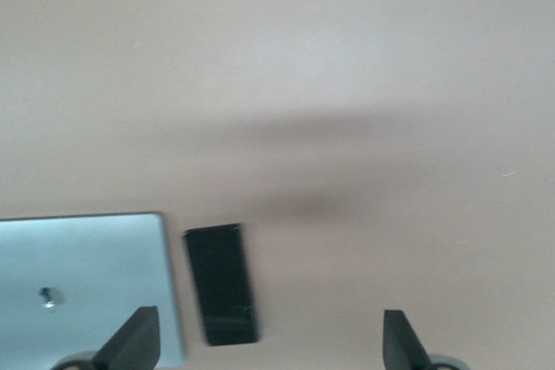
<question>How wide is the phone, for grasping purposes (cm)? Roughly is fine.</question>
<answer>Around 7 centimetres across.</answer>
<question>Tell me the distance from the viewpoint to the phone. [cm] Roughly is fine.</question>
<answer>The camera is 47 centimetres from the phone.</answer>
